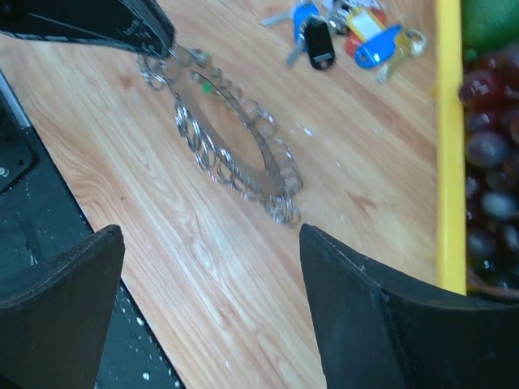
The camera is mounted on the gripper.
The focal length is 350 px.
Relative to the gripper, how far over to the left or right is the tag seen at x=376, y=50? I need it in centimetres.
14.4 cm right
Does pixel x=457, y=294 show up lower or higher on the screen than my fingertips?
lower
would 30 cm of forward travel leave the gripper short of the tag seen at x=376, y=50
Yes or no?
no
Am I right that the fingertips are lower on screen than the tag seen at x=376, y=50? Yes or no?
yes
